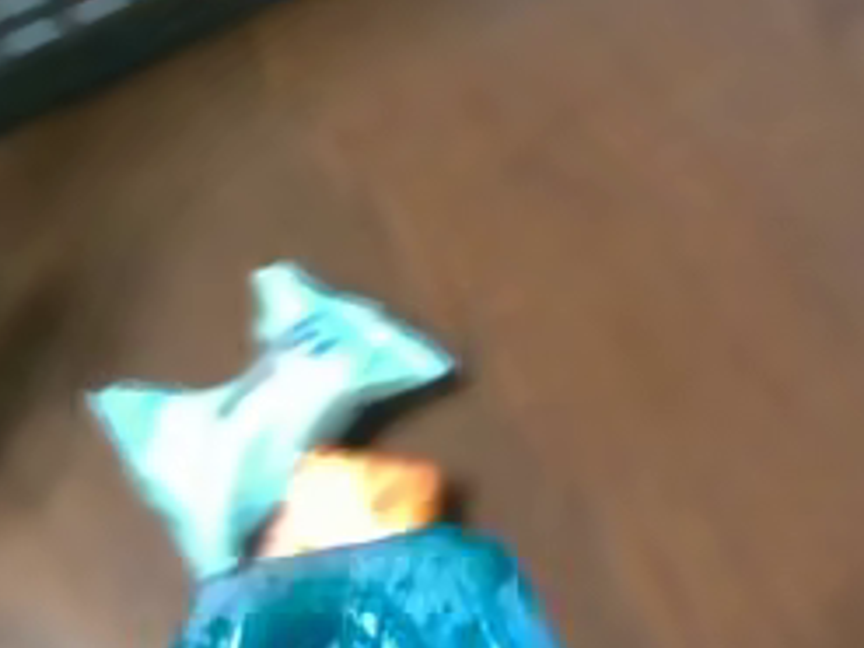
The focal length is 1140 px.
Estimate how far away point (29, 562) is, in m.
0.457
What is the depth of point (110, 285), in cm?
51.8
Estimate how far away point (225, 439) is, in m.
0.425
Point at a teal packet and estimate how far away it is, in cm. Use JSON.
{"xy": [215, 443], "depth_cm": 42.6}
